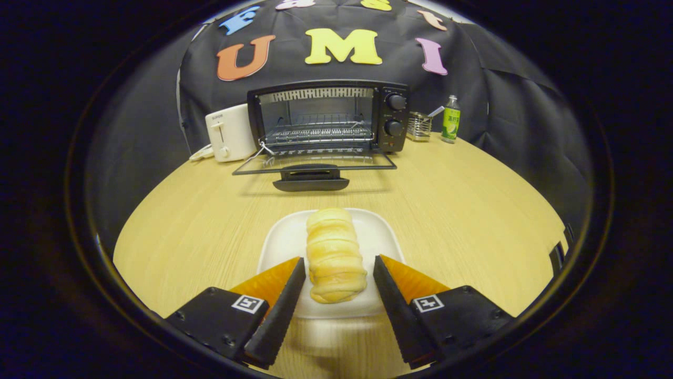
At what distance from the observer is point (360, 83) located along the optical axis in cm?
24.8

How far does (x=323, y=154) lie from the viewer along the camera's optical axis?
353 mm

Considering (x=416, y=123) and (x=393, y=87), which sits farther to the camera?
(x=416, y=123)

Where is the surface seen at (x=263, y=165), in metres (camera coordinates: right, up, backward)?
(-0.165, 0.076, -0.336)

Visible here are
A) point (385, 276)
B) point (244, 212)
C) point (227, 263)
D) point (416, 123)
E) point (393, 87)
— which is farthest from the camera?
point (416, 123)

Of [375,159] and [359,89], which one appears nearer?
[359,89]

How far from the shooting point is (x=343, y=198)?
24.4 cm

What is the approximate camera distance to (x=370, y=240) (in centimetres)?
17.8

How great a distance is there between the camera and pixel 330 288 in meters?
0.113

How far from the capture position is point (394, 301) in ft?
0.262

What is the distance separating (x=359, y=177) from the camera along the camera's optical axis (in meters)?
0.294

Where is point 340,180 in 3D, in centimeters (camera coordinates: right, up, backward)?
(0.1, 2.6, -24.5)

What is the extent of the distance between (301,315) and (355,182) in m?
0.229

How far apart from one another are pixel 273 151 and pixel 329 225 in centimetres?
26.1

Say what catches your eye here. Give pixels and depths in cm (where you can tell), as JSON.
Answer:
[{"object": "green bottle", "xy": [450, 119], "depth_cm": 43.4}, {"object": "white plate", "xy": [281, 242], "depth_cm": 17.5}, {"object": "wire rack", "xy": [318, 131]}, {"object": "desk", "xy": [473, 211], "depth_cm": 21.3}, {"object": "oven door", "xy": [315, 163]}, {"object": "white toaster", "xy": [228, 131], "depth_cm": 31.0}]

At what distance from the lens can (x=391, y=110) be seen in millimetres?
282

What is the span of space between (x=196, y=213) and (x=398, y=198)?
323mm

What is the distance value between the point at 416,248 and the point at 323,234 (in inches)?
4.06
